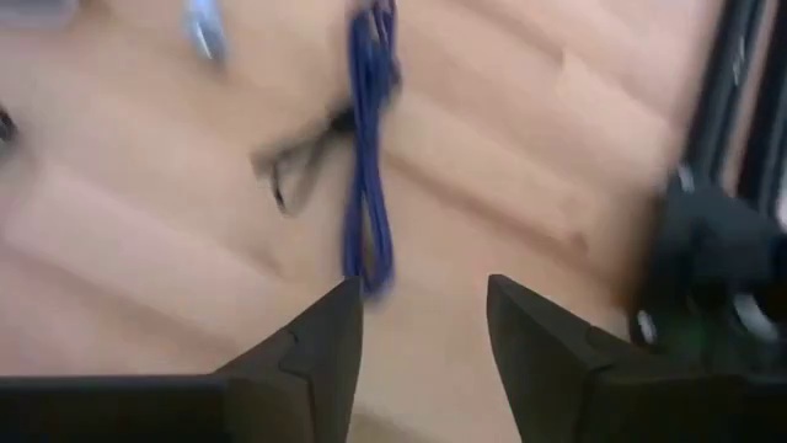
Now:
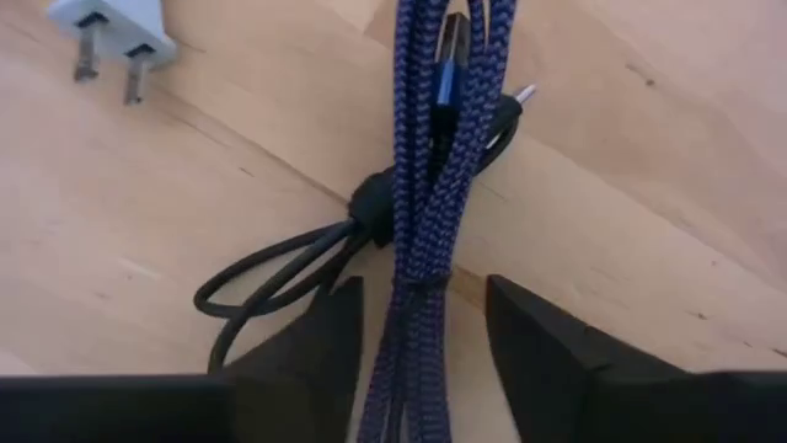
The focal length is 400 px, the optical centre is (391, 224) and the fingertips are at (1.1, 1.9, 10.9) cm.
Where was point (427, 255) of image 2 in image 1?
[366, 127]
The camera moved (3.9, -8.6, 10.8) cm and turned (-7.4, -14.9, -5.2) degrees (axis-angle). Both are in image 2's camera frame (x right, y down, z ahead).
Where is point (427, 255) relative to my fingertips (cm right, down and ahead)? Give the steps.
Same point in image 1: (366, 127)
Lens distortion: small
Without the rotation = (366, 127) rotated by (7.4, 14.9, 5.2) degrees = (484, 70)
Shift in y = 70 - 255 = -185 px
Pixels from centre = 70 - 224 = -154 px
Depth = (focal length * move down - pixels from centre * move ahead) / shift = (400 * (-8.6) - (-154) * 10.8) / (-185) = (-3440 - (-1663.2)) / (-185) = -1776.8 / (-185) = 9.6 cm
Right of the camera = (x - centre x) * depth / focal length = (427 - 391) * 9.6 / 400 = 0.9 cm
Down from the camera = (y - centre y) * depth / focal length = (255 - 224) * 9.6 / 400 = 0.7 cm
From the fingertips = (right, down, depth) - fingertips = (0.9, 0.7, 9.6) - (1.1, 1.9, 10.9) = (-0.2, -1.2, -1.3) cm
Is that point where the fingertips would close? maybe
